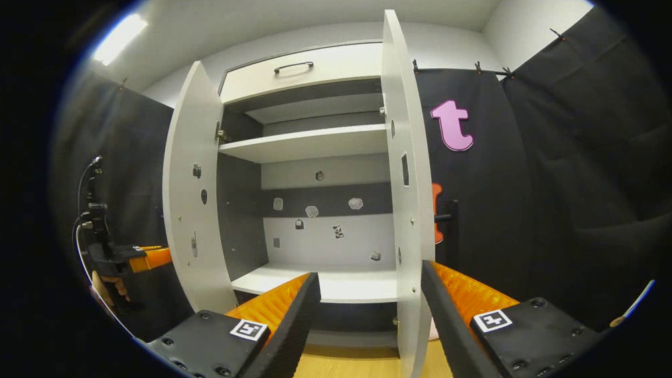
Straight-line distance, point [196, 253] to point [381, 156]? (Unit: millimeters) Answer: about 300 mm
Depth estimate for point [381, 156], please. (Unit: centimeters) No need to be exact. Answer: about 32 cm
